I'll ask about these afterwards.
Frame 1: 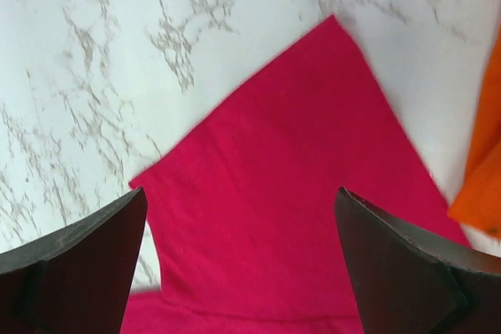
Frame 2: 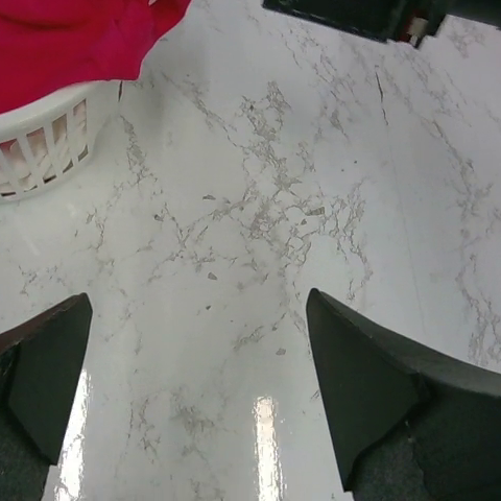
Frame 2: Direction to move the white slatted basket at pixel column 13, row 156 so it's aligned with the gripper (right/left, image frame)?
Right.
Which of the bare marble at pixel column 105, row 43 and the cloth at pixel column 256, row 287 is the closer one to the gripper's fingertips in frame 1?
The cloth.
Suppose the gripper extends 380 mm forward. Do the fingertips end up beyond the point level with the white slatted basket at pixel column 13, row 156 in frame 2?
Yes.
